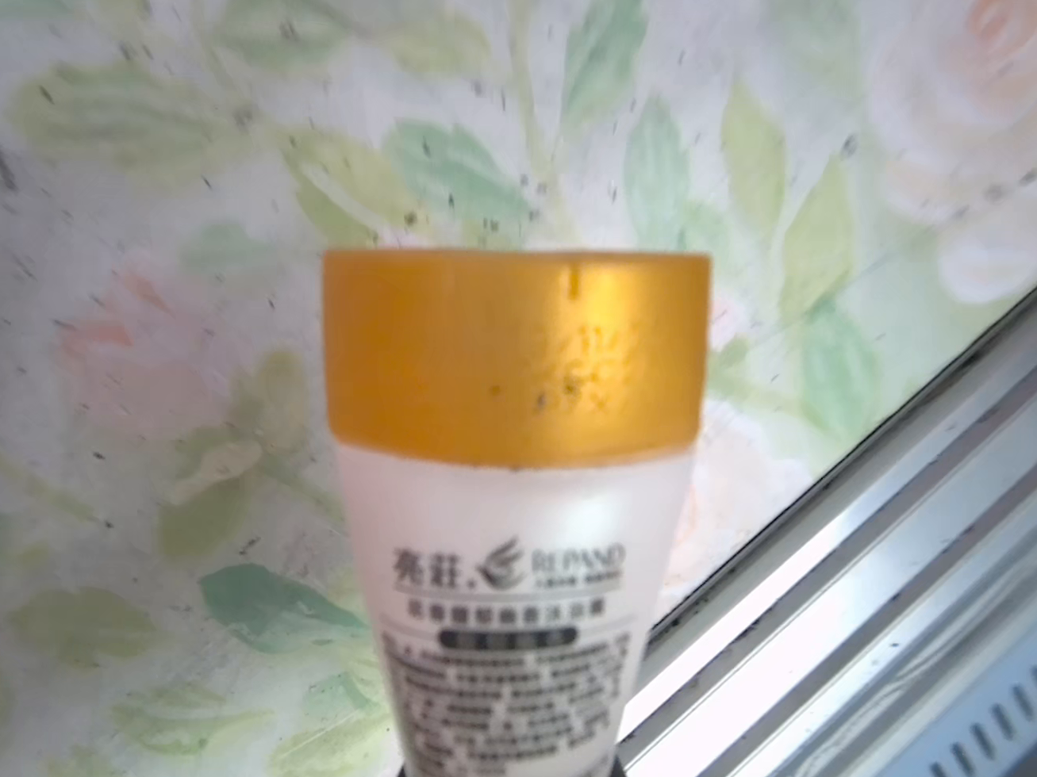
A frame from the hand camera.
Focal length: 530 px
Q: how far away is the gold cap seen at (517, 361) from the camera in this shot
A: ~4.9 cm.
